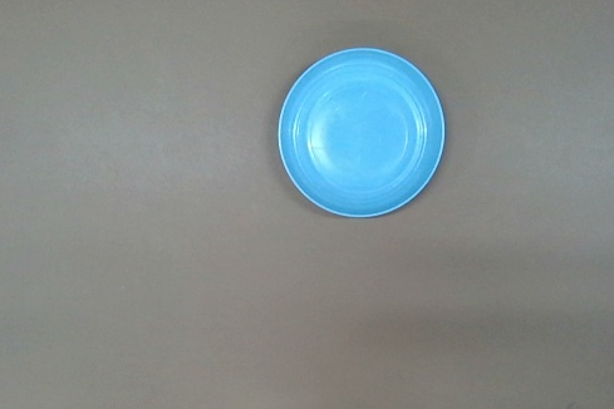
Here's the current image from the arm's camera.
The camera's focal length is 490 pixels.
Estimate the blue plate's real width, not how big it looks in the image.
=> About 0.201 m.
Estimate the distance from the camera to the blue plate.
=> About 0.604 m.
